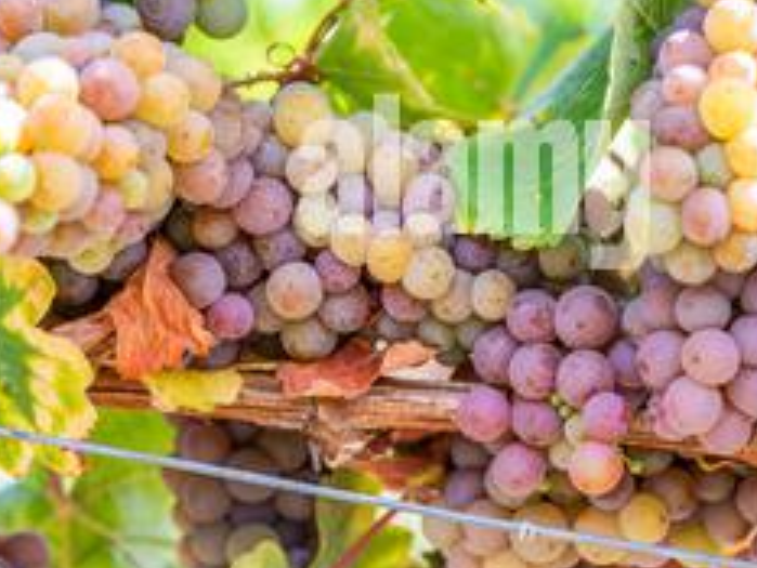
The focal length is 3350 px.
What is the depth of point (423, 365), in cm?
93.6
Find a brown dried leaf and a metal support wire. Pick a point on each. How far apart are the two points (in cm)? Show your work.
Brown dried leaf: at (349, 368), depth ~ 92.1 cm
Metal support wire: at (459, 517), depth ~ 89.9 cm
Gap across the image ~ 5.0 cm
Depth gap = 92.1 - 89.9 = 2.2 cm
Distance = sqrt(gap across the image**2 + depth gap**2) = sqrt(5.0**2 + 2.2**2) = 5.5 cm
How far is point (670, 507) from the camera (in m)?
0.93
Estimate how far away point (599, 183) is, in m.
0.90
